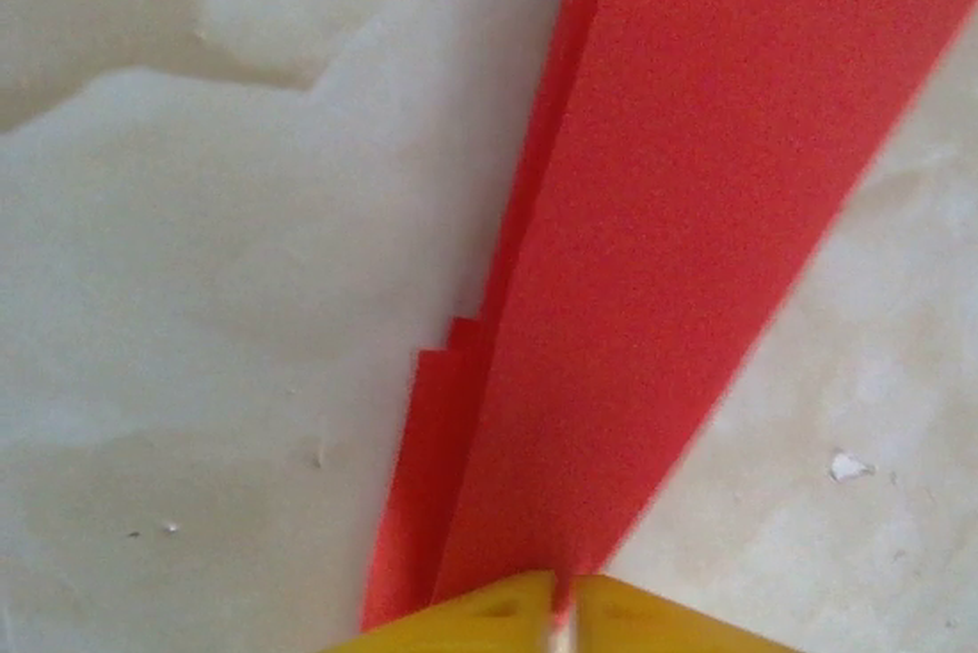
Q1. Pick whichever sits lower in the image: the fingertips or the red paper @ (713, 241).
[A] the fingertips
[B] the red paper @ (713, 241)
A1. [A]

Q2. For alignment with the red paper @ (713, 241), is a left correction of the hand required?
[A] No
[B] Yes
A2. [A]

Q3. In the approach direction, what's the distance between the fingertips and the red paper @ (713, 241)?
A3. 18 millimetres

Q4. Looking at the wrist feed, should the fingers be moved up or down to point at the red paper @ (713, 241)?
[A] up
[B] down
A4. [A]

